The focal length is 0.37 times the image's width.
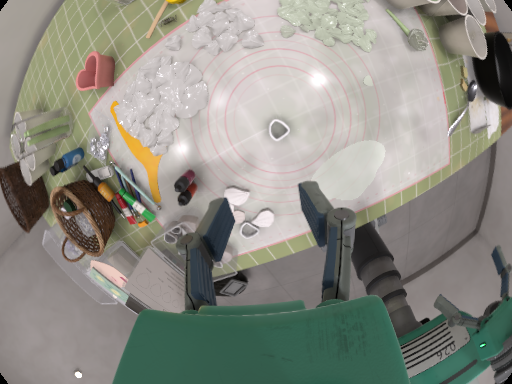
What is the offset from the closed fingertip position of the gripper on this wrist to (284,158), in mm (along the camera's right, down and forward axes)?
(37, -64, 156)

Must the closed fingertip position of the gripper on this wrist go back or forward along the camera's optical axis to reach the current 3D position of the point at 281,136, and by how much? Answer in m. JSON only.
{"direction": "forward", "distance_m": 0.130}

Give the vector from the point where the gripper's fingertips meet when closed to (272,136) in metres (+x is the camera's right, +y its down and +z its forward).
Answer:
(0.017, -0.091, 0.131)

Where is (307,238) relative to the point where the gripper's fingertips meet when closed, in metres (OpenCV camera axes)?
(0.096, 0.079, 0.231)

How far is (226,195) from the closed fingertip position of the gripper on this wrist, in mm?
186

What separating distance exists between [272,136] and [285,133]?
1.9cm

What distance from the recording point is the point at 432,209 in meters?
1.17

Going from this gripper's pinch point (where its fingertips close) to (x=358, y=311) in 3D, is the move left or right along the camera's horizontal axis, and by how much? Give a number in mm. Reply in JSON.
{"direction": "right", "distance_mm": 17}

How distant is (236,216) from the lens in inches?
13.05

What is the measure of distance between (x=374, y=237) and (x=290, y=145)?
1.985 ft

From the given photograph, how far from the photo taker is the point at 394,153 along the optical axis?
0.26m

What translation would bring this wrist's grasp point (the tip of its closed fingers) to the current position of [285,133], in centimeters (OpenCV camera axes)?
(3.5, -9.5, 12.8)

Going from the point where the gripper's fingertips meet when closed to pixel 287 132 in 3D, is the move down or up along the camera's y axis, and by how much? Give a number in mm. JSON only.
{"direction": "up", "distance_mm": 96}

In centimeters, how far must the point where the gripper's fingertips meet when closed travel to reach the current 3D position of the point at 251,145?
17.0

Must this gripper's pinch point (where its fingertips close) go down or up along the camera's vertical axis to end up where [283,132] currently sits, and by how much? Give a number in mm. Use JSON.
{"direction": "up", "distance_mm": 99}

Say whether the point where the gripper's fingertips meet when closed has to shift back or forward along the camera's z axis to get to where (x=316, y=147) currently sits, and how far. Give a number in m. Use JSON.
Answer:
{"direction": "forward", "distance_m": 0.144}

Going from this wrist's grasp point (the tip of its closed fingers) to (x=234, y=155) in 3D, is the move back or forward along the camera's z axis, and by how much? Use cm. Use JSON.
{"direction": "forward", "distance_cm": 15.7}

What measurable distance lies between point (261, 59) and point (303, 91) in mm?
74

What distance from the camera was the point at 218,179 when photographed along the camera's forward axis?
304 millimetres

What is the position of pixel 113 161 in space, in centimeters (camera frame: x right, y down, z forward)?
(-28.0, -6.0, 29.4)
